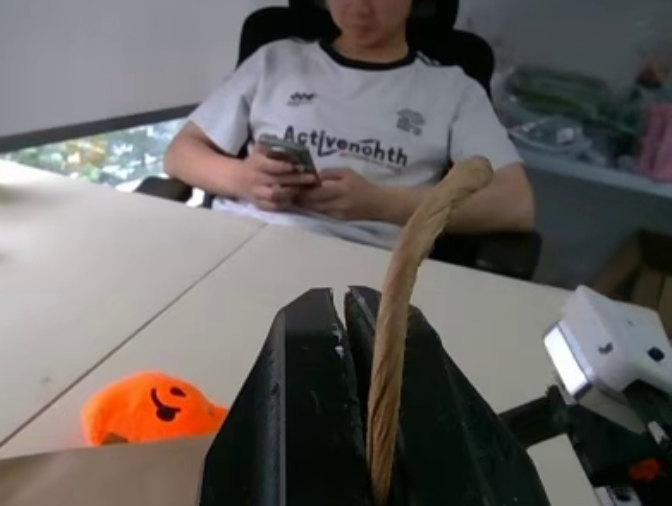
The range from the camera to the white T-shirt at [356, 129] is 1.054 meters.
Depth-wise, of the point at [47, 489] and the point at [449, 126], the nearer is the point at [47, 489].
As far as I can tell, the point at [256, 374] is 0.075 meters from the camera.
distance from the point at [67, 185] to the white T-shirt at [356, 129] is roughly 0.445 meters
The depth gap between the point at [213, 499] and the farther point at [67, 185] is 0.754 meters.
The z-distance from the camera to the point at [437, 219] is 0.079 meters.
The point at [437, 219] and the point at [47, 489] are 0.286 meters apart.
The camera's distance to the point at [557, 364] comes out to 0.276 meters.
